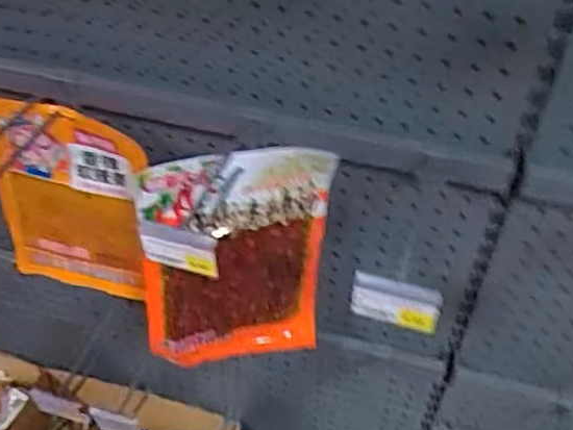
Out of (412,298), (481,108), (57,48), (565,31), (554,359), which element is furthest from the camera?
(554,359)

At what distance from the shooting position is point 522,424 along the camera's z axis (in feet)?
2.968

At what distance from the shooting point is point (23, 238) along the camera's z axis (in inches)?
32.94

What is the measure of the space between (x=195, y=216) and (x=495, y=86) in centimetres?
29.7

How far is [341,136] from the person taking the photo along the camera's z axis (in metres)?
0.664

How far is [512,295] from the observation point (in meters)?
0.782

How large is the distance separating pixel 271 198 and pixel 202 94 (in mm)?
123

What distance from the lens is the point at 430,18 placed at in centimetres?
58.7

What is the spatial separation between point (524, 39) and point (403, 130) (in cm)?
13.7

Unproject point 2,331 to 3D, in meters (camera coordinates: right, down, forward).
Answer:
(-0.454, 0.187, 1.119)

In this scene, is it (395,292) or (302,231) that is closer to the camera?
(395,292)

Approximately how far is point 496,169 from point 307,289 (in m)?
0.257

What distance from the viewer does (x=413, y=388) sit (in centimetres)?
94.1

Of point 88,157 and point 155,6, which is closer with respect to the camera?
point 155,6

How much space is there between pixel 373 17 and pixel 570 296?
373 mm

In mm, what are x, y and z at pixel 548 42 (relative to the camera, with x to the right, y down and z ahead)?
(214, -141, 577)

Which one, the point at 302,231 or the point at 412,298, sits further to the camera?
the point at 302,231

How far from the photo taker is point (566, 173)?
64.9 cm

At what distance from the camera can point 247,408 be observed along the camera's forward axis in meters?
1.097

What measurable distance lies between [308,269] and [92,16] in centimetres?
34.1

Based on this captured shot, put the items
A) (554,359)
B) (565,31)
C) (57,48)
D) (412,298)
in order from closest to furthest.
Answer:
(412,298) < (565,31) < (57,48) < (554,359)

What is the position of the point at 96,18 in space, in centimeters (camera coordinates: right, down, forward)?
(-18.0, -18.6, 65.8)

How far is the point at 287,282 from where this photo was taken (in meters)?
0.768
